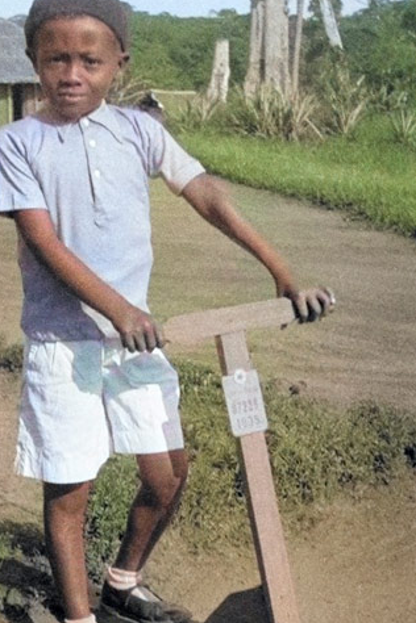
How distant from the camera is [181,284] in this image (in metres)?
7.37

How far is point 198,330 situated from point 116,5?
75 centimetres

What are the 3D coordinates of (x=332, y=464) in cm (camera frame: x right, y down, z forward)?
(41, 51, 484)

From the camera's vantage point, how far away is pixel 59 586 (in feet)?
11.5

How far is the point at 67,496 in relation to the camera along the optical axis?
11.3 ft

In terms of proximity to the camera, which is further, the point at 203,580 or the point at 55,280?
the point at 203,580

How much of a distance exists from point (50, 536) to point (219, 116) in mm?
7363

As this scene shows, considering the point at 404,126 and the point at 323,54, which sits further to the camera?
the point at 323,54

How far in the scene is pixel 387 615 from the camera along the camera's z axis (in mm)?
3973

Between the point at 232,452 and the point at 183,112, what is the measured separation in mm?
6196

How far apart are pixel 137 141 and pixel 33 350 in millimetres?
538

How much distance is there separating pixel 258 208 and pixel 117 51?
4726 mm

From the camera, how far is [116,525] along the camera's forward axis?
4.24 meters

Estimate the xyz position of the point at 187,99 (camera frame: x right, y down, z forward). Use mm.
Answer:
(-151, -1557, 10756)

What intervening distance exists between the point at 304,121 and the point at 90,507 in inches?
252

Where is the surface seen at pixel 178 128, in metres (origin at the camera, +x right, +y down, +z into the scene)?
(-0.21, -1.32, 10.53)

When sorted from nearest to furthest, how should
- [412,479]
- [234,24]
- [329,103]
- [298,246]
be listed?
1. [412,479]
2. [298,246]
3. [329,103]
4. [234,24]

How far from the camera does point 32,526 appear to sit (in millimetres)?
4524

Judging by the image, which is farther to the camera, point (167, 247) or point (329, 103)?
point (329, 103)

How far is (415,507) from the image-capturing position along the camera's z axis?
476 cm

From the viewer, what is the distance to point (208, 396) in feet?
17.8

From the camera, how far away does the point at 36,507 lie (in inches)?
187

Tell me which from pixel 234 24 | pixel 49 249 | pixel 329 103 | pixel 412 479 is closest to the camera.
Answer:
pixel 49 249
